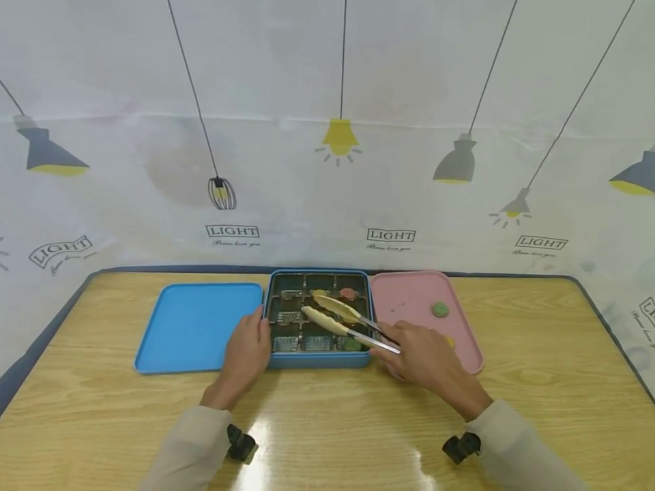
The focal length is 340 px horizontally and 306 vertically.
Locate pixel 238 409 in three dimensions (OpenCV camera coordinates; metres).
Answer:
(-0.133, 0.276, 0.530)

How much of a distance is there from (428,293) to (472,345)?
0.441 feet

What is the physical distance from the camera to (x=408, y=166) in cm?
53.1

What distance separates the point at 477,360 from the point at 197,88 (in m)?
0.625

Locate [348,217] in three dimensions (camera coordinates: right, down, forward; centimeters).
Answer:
(3.9, -5.5, 61.7)

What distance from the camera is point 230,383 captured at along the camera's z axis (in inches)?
18.46

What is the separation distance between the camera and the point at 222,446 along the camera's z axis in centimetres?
42.1

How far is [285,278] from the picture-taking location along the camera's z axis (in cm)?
64.5

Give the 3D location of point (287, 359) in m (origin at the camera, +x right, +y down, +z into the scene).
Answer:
(-0.064, 0.206, 0.566)

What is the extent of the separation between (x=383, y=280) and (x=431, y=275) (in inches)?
4.02

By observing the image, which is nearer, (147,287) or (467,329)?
(467,329)

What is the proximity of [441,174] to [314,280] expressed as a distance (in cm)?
30.6

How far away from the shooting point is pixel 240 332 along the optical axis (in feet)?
1.731

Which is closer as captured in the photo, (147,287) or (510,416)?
(510,416)

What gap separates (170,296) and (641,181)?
82.4 cm

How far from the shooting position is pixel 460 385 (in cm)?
41.1

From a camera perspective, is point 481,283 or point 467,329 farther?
point 481,283

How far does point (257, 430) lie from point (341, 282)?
33.0 cm

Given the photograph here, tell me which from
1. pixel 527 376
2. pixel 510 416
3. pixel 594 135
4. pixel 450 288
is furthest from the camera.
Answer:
pixel 450 288

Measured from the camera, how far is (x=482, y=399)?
405mm

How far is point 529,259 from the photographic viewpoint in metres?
0.665

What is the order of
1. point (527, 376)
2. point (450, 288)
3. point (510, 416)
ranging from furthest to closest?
point (450, 288)
point (527, 376)
point (510, 416)

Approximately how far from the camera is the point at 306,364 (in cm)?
56.3
